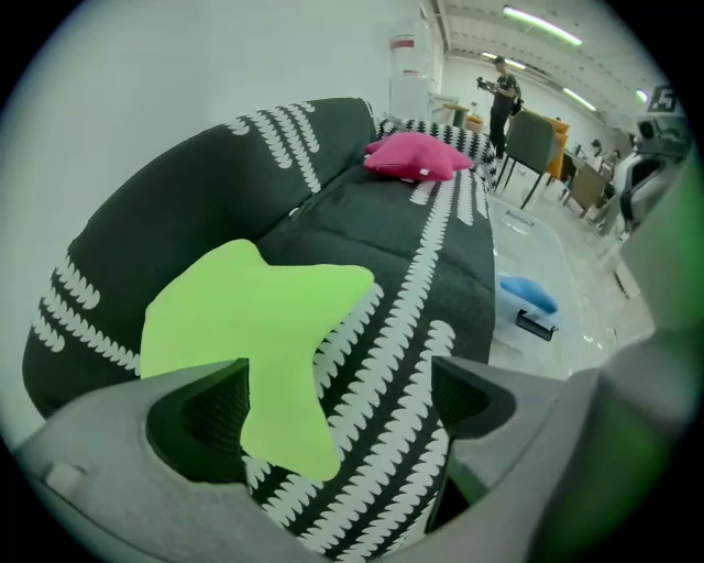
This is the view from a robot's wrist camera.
Who's farther from the camera here, the spot at (323, 351) or the spot at (381, 232)?

The spot at (381, 232).

Is the spot at (446, 152) more in the foreground than the spot at (344, 365)?

No.

How far do you reckon the spot at (230, 183) is from the spot at (446, 152)? (in metres)

Approx. 0.637 m.

